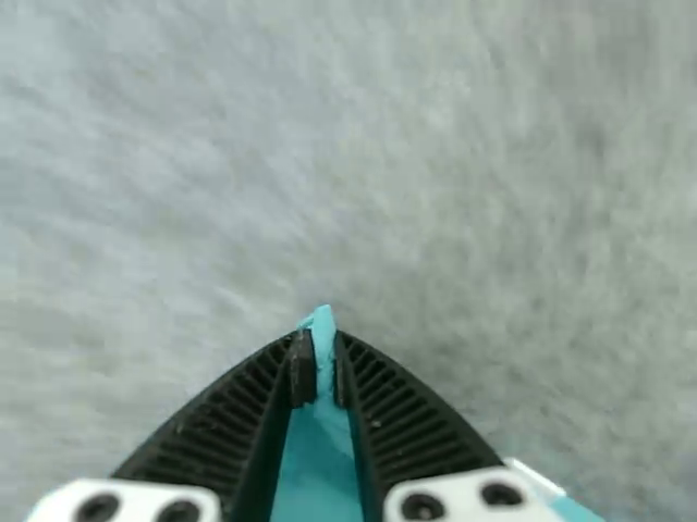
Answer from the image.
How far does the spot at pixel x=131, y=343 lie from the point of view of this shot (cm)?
Around 12.3 centimeters.
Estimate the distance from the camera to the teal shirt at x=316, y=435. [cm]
Around 12.6 centimeters.
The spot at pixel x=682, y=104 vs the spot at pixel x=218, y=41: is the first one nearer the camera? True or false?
False.
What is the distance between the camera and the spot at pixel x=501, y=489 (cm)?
Around 7.5 centimeters.
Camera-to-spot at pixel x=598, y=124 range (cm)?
Around 13.0 centimeters.
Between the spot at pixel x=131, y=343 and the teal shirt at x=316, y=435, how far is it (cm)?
Around 5.2 centimeters.
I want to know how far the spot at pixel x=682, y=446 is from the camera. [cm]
Around 16.4 centimeters.
